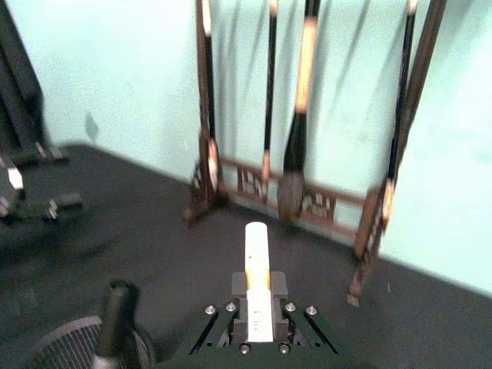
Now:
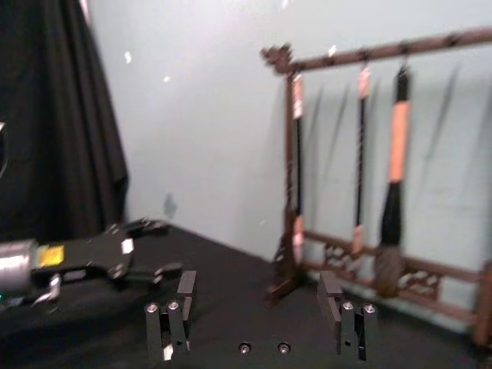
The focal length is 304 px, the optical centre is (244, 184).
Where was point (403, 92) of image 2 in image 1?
[314, 11]
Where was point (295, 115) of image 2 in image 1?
[205, 32]
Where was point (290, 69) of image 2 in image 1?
out of view
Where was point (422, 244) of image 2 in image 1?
[327, 170]
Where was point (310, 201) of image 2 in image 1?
[229, 126]
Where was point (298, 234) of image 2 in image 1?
[212, 161]
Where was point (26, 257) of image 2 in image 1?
out of view
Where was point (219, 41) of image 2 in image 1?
out of view
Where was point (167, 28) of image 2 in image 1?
out of view
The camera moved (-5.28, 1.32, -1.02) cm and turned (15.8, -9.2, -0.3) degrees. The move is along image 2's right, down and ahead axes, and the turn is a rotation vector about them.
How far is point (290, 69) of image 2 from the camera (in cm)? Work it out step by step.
Match in image 1: out of view, so can't triangulate
Depth by eye ≈ 39.5 cm
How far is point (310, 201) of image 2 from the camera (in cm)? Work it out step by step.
Match in image 1: (229, 126)
Lens distortion: small
Without the rotation = (229, 126) rotated by (-15.8, 9.2, 0.3) degrees = (278, 211)
Shift in x = 278 − 310 = -32 px
Pixels from centre = 278 − 244 = 34 px
Depth = (focal length × move right − pixels from centre × move ahead) ÷ shift = (304 × (-5.28) − 34 × (-1.02)) ÷ (-32) = (-1605.12 − (-34.68)) ÷ (-32) = -1570.44 ÷ (-32) = 49.1 cm
